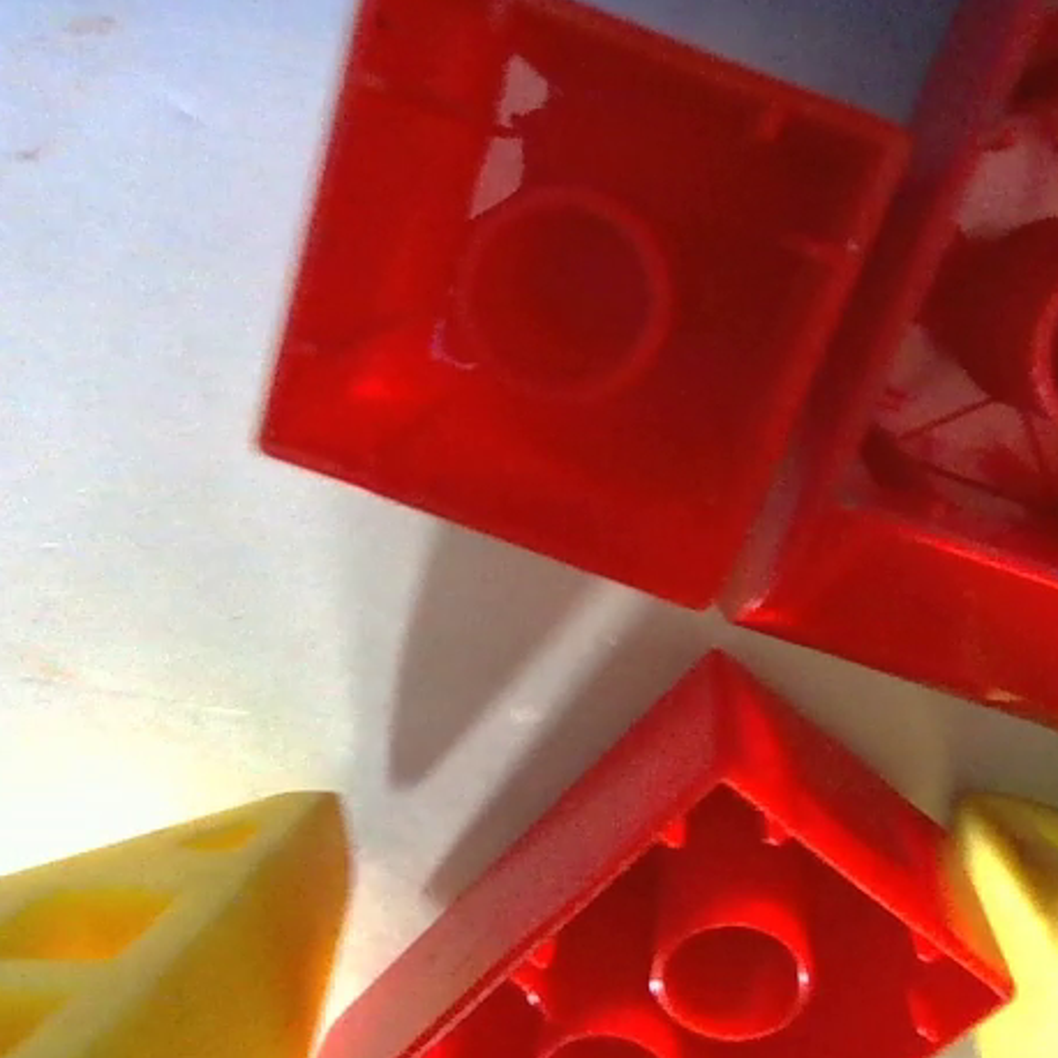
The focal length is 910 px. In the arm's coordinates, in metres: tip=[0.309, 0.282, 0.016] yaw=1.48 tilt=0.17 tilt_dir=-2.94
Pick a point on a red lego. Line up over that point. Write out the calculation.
Red lego: pixel (687, 909)
Spot straight below the gripper: (648, 839)
Offset right in the image ~ 0.005 m
Offset up in the image ~ 0.004 m
Image right, in the arm's axes = (cos(yaw), sin(yaw)) = (cos(1.48), sin(1.48)) = (0.091, 0.996)
Image up, in the arm's axes = (-sin(yaw), cos(yaw)) = (-0.996, 0.091)
Move = offset right * image right + offset up * image up = 0.005 * (0.091, 0.996) + 0.004 * (-0.996, 0.091) = (-0.004, 0.005) m
Target = tip + move = (0.309, 0.282) + (-0.004, 0.005) = (0.305, 0.287) m
Length of the move = sqrt((-0.004)**2 + 0.005**2) = 0.006 m
Lined up already (within 0.02 m)? 0.006 < 0.02, so yes
